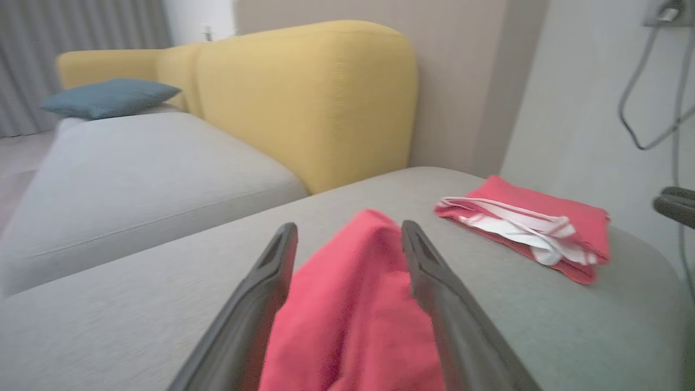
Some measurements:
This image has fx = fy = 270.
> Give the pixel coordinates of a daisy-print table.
no daisy-print table in view
